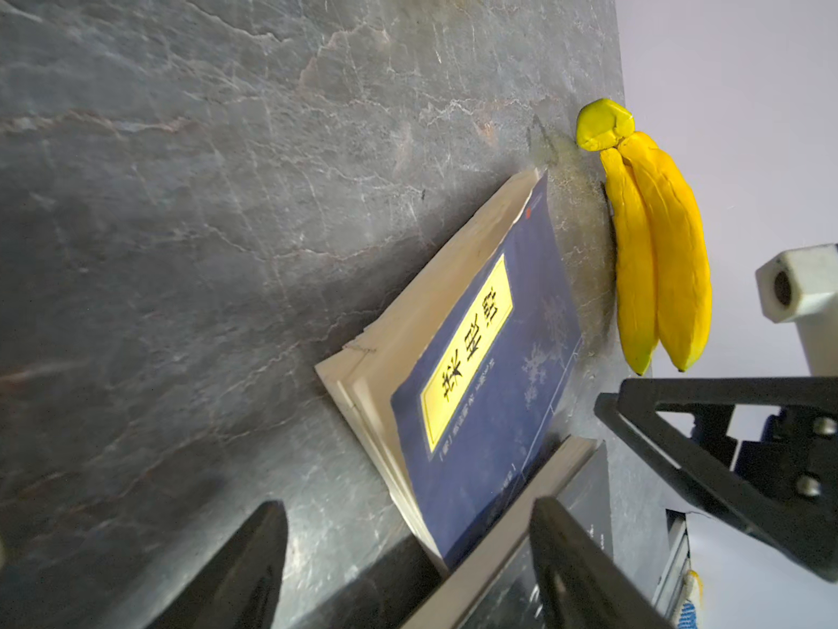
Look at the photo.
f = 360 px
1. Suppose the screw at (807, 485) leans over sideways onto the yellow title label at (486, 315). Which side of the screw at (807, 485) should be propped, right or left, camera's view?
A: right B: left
B
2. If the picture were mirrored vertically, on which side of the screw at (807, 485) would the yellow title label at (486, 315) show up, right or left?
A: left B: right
A
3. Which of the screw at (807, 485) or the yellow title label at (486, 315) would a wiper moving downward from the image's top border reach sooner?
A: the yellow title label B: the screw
A
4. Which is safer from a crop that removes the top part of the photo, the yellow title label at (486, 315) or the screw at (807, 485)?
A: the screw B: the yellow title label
A
